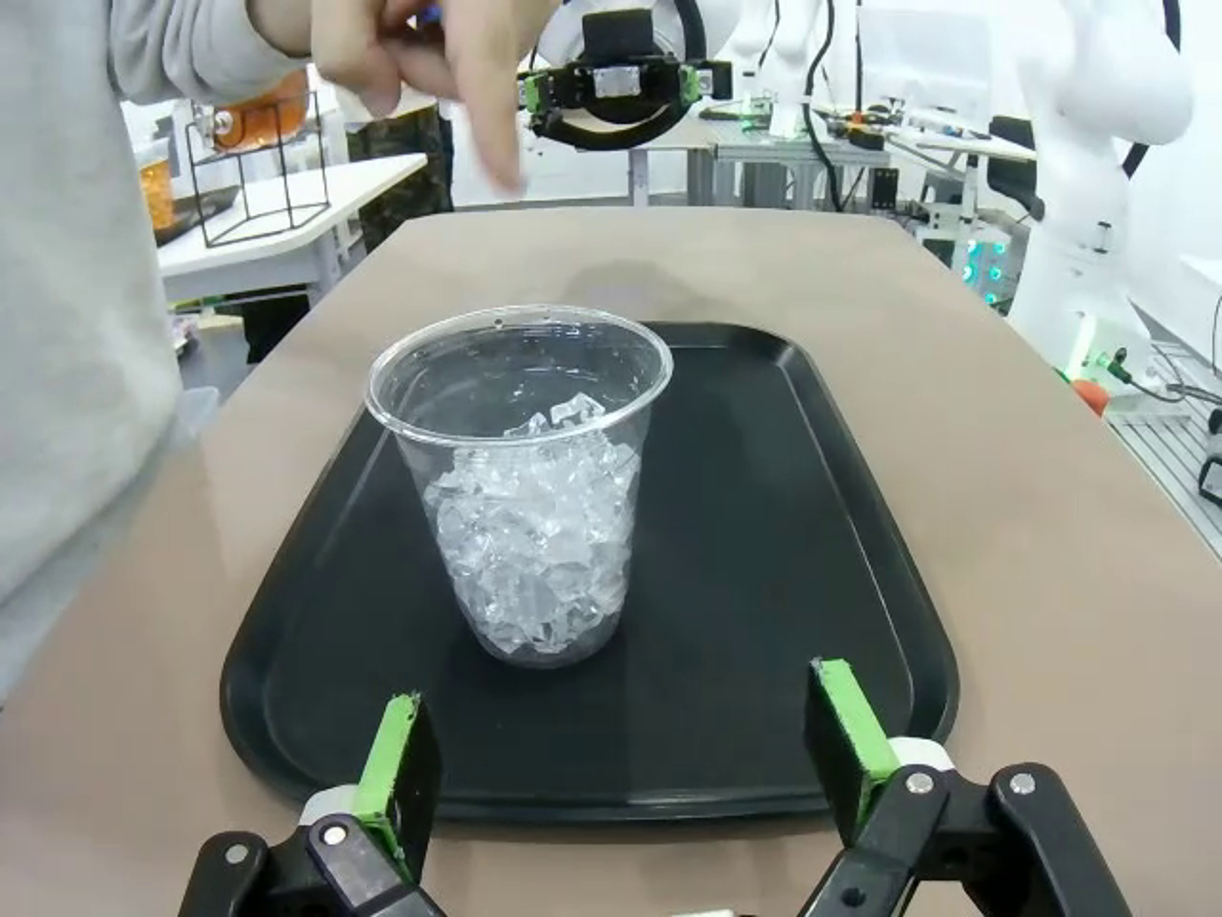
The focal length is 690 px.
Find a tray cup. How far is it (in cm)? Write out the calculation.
Location: (516, 409)
Edges: (468, 623), (534, 307)
Apparent size = sqrt((534 - 468)^2 + (623 - 307)^2) = 323 px
Physical size: about 11.2 cm
Depth = focal length * physical size / apparent size = 690 * 11.2 / 323 = 23.9 cm
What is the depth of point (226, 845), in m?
0.084
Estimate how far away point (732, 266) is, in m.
0.555
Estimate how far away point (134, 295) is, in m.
0.363
